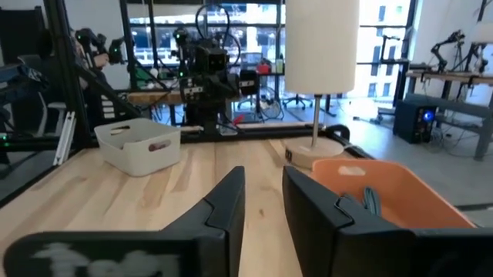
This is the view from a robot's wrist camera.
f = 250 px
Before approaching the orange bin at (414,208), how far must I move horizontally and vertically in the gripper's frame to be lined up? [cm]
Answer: 22.9 centimetres right, 16.2 centimetres down
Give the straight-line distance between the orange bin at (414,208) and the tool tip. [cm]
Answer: 34.4 centimetres
